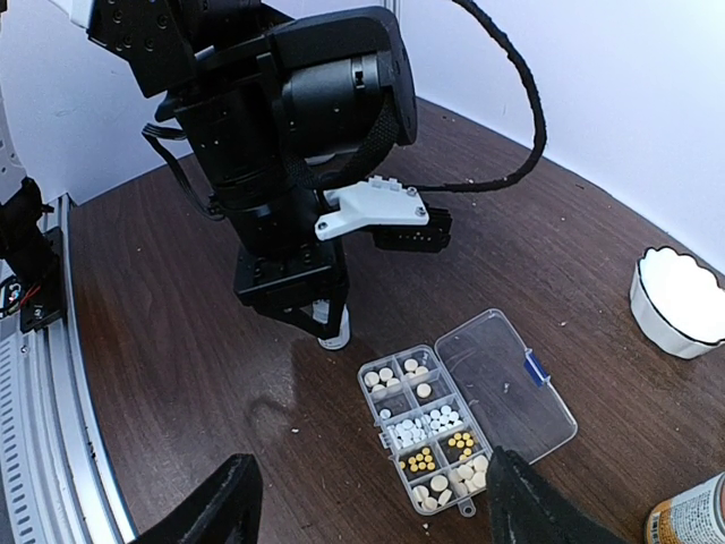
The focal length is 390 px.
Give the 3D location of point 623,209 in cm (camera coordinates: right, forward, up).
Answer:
(38.4, 48.5, 9.0)

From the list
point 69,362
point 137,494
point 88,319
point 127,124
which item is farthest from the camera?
point 127,124

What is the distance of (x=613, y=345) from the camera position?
323 mm

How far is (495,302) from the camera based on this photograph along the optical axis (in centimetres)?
36.6

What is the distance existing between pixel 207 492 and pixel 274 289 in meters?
0.16

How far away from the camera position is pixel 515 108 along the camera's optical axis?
0.61 metres

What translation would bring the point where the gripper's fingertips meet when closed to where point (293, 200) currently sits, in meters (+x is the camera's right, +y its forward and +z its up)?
(-0.044, 0.123, 0.094)

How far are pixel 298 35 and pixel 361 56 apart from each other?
0.03 m

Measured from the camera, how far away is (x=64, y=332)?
32.9cm

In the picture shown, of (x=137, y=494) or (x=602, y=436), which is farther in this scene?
(x=602, y=436)

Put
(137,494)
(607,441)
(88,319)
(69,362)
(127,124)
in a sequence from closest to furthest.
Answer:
(137,494), (607,441), (69,362), (88,319), (127,124)

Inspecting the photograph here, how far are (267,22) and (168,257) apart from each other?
1.074ft

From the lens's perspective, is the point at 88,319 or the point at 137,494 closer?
the point at 137,494

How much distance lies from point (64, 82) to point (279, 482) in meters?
0.64

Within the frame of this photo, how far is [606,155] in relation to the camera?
0.51m

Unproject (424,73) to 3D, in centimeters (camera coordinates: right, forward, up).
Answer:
(12.1, 74.6, 42.0)

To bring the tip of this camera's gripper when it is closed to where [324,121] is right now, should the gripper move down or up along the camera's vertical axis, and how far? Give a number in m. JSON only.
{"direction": "up", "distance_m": 0.119}

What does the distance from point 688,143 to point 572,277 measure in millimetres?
290

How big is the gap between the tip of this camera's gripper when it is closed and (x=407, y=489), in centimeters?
18.1

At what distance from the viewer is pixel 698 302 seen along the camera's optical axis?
1.096 feet

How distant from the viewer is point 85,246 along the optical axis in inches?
16.96

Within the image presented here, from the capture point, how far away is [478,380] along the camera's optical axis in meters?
0.31

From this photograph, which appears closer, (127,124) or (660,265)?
(660,265)

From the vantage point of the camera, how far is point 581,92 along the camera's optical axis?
19.52 inches

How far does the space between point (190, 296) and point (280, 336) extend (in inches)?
4.51

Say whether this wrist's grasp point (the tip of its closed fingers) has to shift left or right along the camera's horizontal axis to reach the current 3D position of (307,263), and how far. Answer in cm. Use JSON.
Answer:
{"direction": "left", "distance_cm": 3.7}

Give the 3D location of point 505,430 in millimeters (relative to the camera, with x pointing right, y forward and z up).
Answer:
(109, 273, -127)
